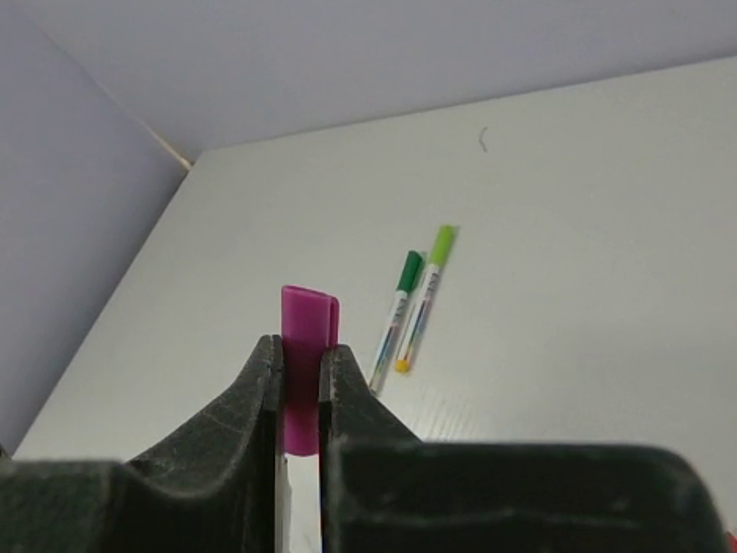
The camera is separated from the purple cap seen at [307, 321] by 14 cm.
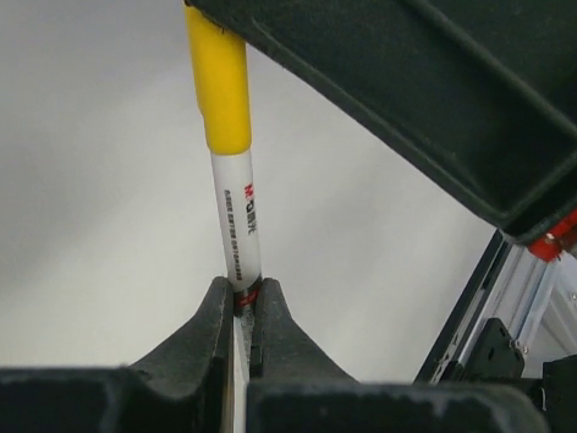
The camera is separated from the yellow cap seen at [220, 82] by 10 cm.
